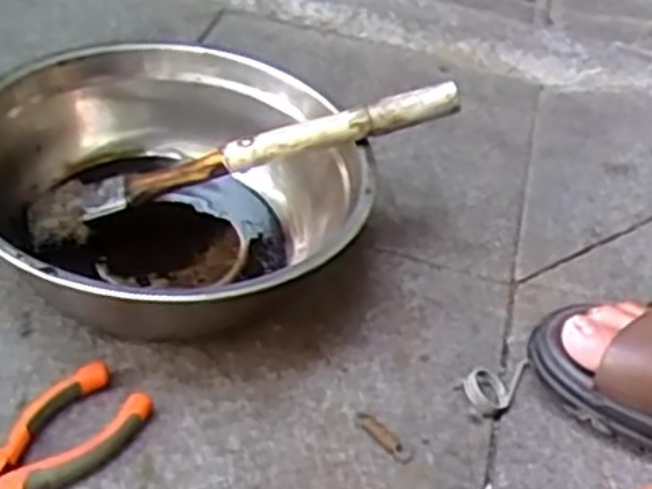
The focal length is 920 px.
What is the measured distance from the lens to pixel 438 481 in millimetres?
499

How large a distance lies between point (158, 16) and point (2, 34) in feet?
0.436

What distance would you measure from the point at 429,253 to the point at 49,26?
0.376 metres

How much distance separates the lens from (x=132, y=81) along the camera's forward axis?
645mm

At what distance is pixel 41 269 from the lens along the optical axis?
470mm

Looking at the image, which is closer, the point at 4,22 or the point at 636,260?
the point at 636,260

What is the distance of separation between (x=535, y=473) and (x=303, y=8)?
493 millimetres

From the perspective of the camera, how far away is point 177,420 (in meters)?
0.504

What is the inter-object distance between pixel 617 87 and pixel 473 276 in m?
0.304

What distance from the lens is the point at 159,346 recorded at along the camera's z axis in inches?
21.18

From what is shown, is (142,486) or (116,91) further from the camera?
(116,91)

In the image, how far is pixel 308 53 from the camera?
81.0cm

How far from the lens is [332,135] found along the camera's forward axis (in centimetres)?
57.8

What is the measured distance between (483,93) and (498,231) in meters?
0.177

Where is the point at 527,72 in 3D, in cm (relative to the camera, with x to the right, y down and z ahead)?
(18.2, -15.5, 82.5)

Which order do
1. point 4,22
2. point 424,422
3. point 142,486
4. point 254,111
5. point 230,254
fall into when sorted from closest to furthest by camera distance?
point 142,486
point 424,422
point 230,254
point 254,111
point 4,22

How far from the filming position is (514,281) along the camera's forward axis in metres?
0.628

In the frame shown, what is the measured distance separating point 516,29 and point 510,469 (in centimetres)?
47.3

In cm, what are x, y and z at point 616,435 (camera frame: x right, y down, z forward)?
(16.5, 10.8, 51.7)

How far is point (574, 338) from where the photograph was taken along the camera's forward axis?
0.530 m

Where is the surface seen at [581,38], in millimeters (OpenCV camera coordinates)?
(239, -193, 856)

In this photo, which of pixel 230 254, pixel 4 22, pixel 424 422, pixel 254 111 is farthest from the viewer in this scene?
pixel 4 22

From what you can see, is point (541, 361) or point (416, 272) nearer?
point (541, 361)
